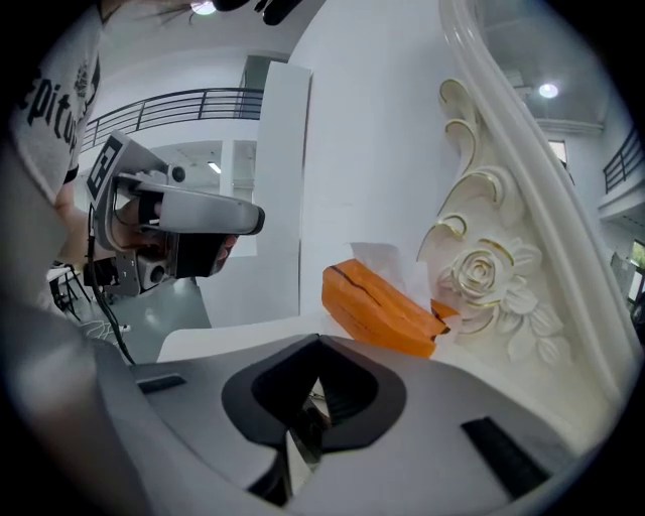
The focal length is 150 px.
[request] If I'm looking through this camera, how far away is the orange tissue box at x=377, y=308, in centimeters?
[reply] roughly 13.5 centimeters
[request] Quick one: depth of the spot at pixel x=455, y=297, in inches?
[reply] roughly 5.5 inches
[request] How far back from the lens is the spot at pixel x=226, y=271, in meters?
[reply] roughly 0.787 meters
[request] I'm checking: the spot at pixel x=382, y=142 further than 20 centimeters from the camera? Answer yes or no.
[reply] yes
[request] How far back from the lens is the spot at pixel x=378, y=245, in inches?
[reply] roughly 5.8 inches
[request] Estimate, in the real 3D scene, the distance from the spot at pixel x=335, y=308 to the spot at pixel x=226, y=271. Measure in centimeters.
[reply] roughly 83.0 centimeters
